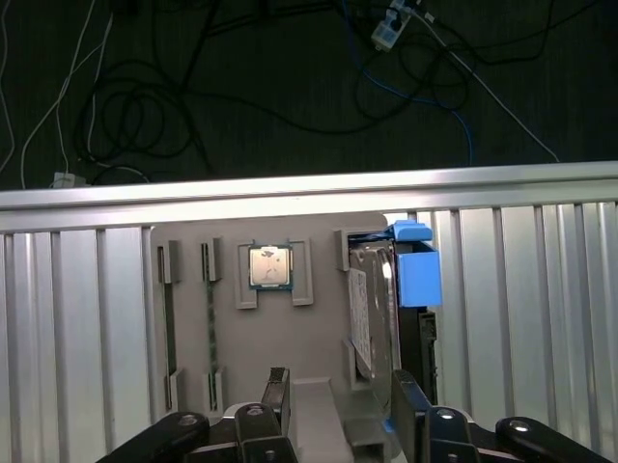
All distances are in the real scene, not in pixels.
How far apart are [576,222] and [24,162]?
1.36 metres

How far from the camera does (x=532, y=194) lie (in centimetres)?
34.7

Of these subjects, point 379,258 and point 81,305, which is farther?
point 81,305

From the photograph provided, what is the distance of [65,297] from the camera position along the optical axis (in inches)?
12.97

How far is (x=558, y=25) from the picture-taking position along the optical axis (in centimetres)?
115.3

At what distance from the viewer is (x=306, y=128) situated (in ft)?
3.72

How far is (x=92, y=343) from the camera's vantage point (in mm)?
329

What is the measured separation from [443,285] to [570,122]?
1.12 meters

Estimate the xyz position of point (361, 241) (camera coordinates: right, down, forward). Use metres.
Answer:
(0.039, 0.004, 0.287)

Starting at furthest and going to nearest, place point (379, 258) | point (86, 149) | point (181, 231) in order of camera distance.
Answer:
1. point (86, 149)
2. point (181, 231)
3. point (379, 258)

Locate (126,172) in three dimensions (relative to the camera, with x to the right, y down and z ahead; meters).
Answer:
(-0.540, -0.190, 1.127)

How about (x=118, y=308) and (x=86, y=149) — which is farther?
(x=86, y=149)

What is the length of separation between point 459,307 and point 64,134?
122.7 cm

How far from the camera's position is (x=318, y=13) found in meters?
1.13

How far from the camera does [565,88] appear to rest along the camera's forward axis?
3.768 feet

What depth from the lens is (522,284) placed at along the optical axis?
34.4 centimetres

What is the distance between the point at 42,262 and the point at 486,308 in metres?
0.39

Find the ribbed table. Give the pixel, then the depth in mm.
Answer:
(76,318), 329 mm
